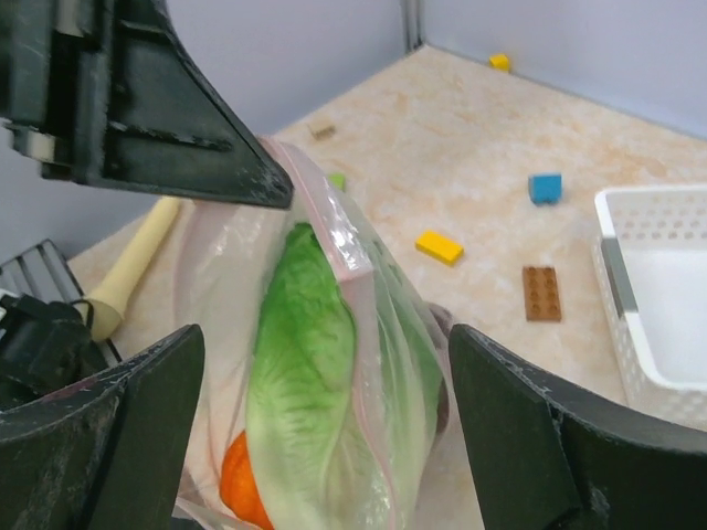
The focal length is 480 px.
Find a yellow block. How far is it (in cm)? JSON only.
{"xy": [434, 245], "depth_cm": 54.3}
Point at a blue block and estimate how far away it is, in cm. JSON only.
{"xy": [545, 184], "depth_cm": 56.1}
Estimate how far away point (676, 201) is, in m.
0.453
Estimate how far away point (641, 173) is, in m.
0.579
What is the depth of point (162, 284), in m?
0.594
